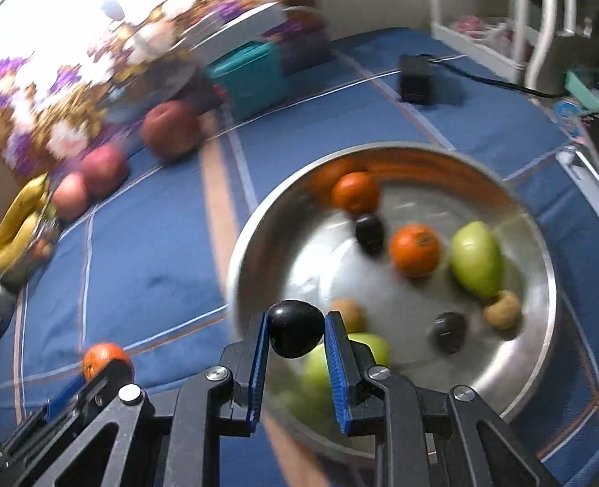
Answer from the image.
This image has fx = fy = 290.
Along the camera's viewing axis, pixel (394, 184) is 23.0 centimetres out.
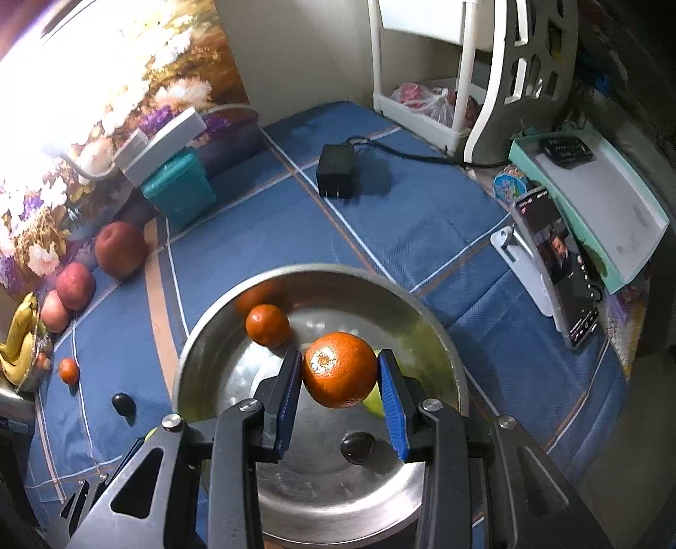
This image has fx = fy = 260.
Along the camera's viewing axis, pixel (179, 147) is 23.1 centimetres out.
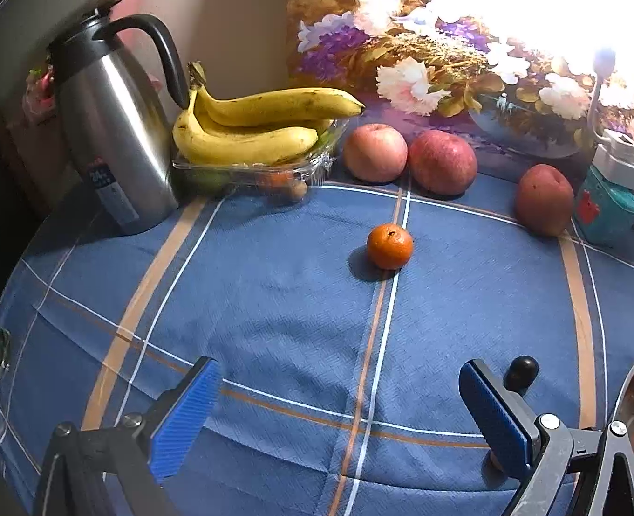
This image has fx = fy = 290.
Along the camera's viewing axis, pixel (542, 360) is 17.5 centimetres out.
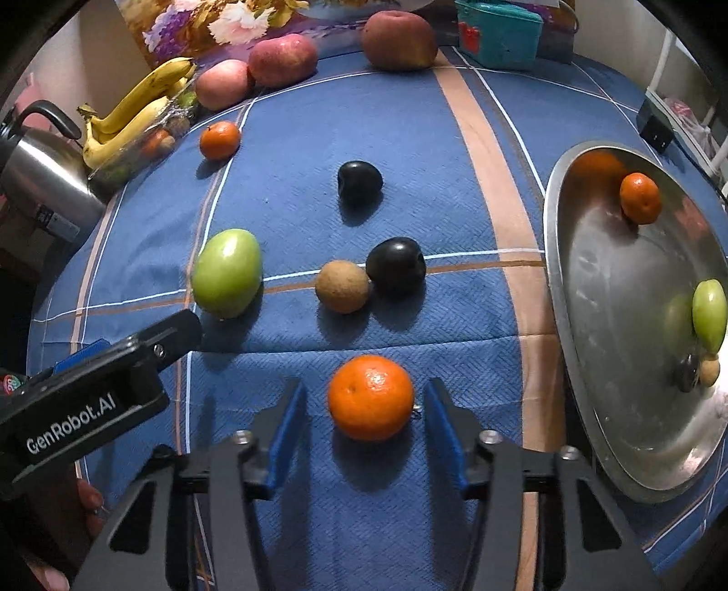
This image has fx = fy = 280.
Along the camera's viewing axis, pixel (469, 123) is 16.3 centimetres out.
